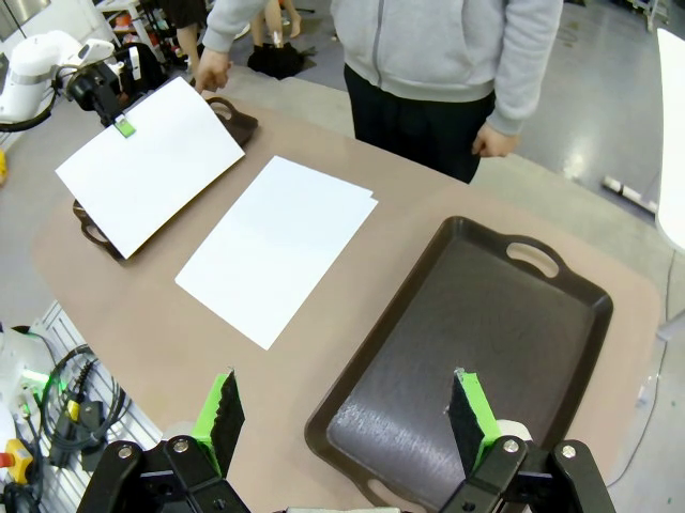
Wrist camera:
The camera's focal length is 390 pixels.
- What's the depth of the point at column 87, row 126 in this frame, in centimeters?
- 255.7 cm
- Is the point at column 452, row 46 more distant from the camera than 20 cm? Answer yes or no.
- yes
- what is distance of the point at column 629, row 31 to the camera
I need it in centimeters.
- 236.9 cm
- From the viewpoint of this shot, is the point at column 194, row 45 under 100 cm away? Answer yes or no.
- no
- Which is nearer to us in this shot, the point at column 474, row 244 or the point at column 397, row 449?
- the point at column 397, row 449
